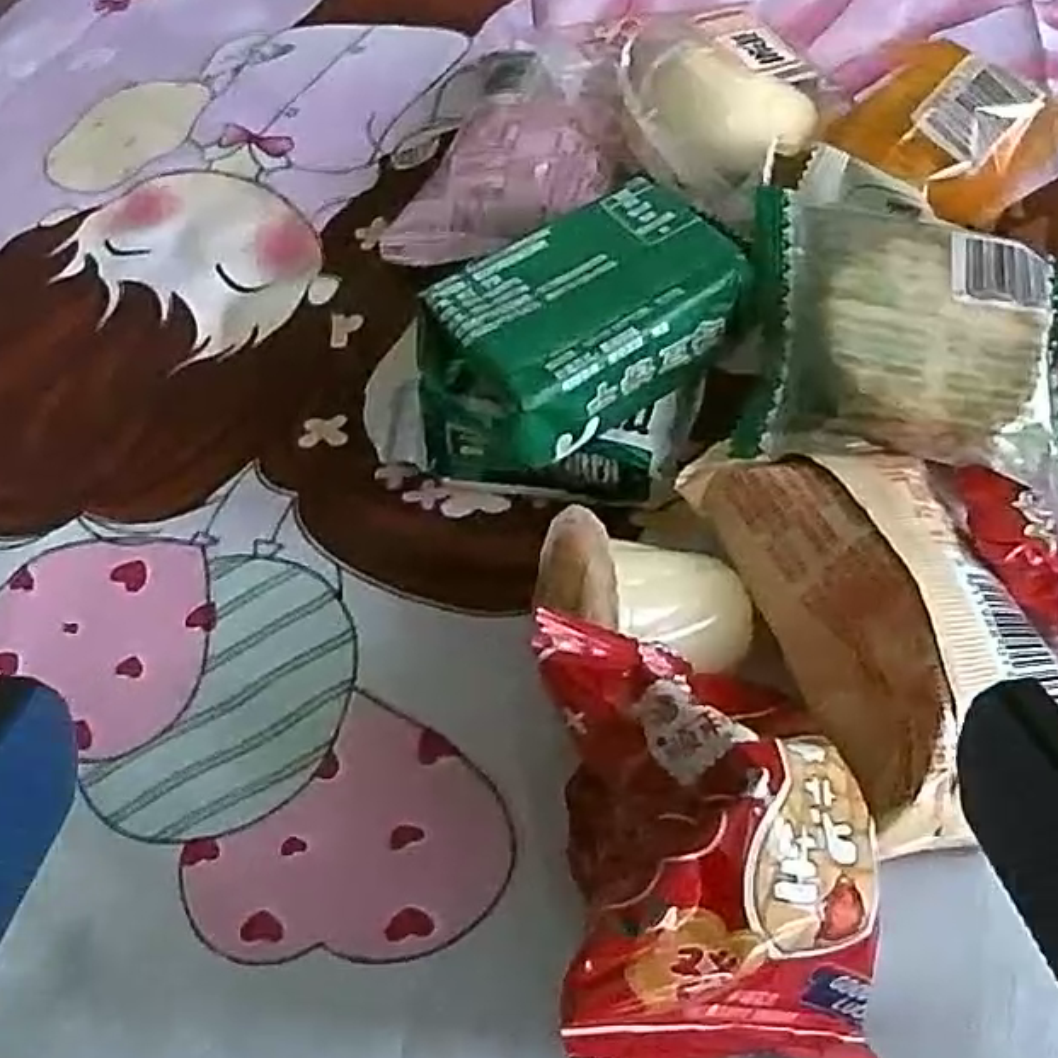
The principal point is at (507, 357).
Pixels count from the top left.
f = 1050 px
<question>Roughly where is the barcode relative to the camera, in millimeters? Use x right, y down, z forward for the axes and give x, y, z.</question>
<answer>96, 46, 180</answer>
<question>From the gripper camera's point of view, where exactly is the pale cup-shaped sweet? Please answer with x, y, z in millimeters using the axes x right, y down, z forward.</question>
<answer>25, 39, 192</answer>
